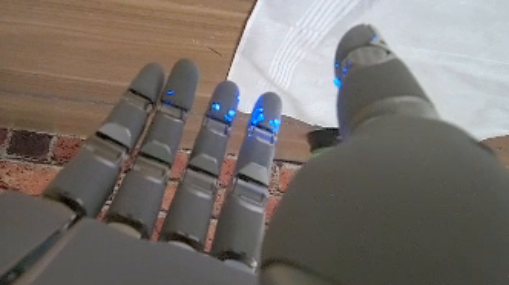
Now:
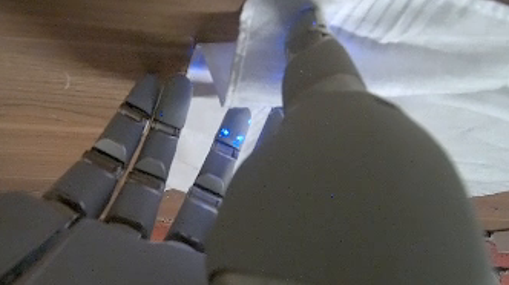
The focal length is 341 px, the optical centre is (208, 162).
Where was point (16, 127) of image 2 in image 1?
out of view
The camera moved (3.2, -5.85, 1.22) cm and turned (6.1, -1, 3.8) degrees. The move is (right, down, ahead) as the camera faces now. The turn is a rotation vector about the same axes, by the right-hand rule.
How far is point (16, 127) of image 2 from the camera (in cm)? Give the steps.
In image 1: out of view, so can't triangulate
Depth ≈ 25.8 cm
